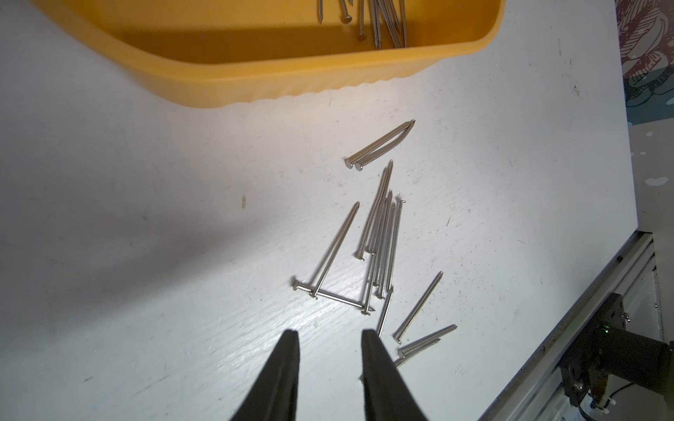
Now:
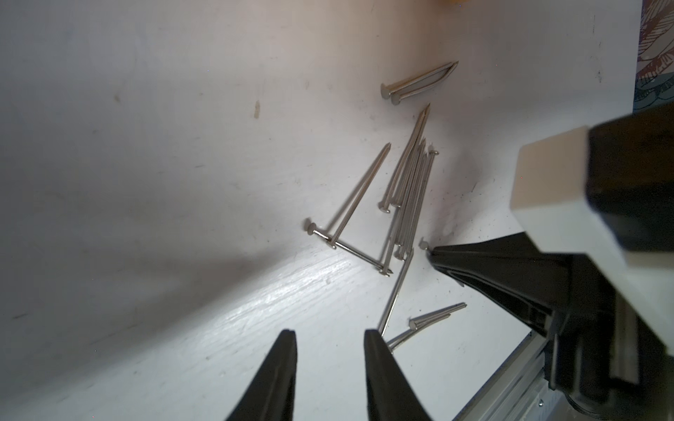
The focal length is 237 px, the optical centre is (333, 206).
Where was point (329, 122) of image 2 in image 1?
[303, 197]
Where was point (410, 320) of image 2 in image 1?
[398, 350]
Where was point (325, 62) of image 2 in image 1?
[295, 153]
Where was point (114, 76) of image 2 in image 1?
[142, 203]
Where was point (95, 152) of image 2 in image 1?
[132, 257]
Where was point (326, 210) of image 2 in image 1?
[308, 266]
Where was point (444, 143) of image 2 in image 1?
[411, 190]
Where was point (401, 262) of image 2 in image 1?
[382, 300]
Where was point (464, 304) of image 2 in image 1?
[454, 326]
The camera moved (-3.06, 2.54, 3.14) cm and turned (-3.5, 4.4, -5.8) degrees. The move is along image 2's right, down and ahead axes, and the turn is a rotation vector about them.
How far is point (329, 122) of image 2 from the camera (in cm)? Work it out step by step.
In image 1: (303, 197)
Lens distortion: small
Corrected for the turn = (303, 197) rotated by (3.5, -4.4, 5.8) degrees = (286, 178)
Shift in y = 178 - 122 = 56 px
Pixels from centre = 178 - 206 = -28 px
Depth = (focal length × move down - pixels from centre × move ahead) / shift = (237 × 2.54 - (-28) × 3.14) / 56 = (601.98 - (-87.92)) / 56 = 689.9 / 56 = 12.3 cm
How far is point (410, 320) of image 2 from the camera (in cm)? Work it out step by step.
In image 1: (398, 350)
Lens distortion: small, but non-square pixels can throw off triangulation
Estimated depth ≈ 18.4 cm
